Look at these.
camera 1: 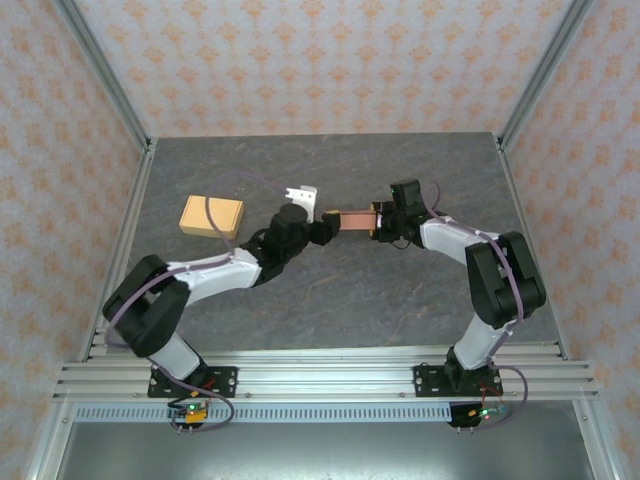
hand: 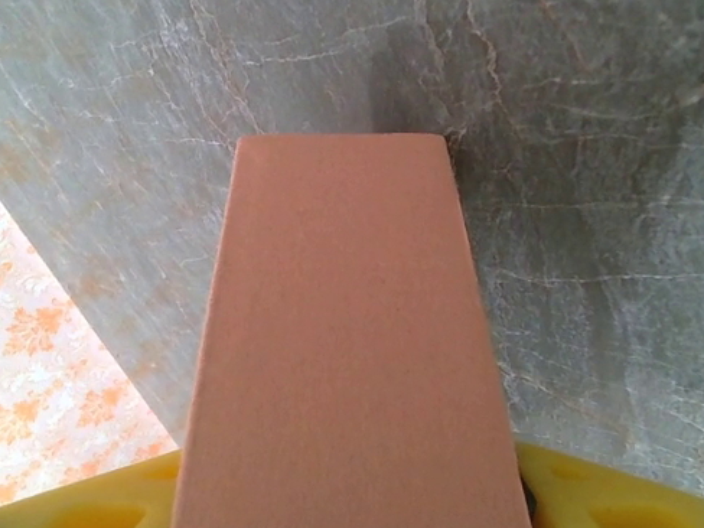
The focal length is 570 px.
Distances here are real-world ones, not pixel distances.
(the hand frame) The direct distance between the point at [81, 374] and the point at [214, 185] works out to 448 mm.
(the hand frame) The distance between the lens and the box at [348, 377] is 75 mm.
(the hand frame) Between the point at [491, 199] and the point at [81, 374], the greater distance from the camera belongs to the point at [81, 374].
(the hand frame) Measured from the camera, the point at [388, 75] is 110 mm away.
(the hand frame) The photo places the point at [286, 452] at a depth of 69 mm.
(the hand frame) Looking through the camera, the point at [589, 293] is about 115 mm away.
